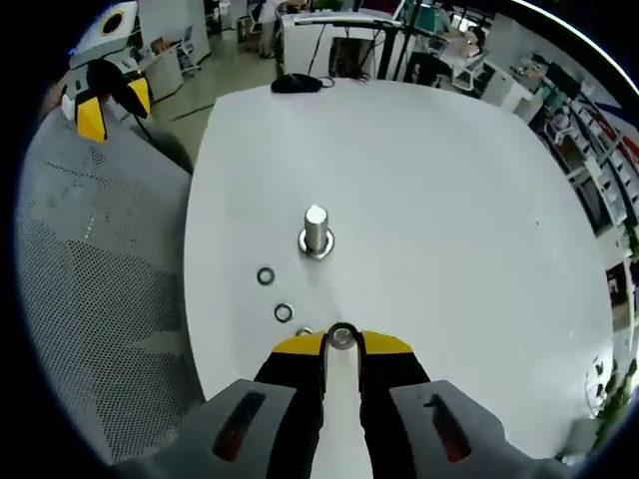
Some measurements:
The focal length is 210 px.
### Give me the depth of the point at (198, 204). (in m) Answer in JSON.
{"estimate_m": 0.240}

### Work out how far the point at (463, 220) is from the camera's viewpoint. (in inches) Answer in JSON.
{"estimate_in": 10.2}

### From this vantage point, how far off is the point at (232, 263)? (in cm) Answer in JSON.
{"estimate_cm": 21.0}

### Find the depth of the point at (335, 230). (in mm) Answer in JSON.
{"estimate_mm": 236}

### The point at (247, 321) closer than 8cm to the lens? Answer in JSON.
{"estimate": false}

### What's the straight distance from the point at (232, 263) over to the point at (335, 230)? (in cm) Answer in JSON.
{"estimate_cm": 12.1}

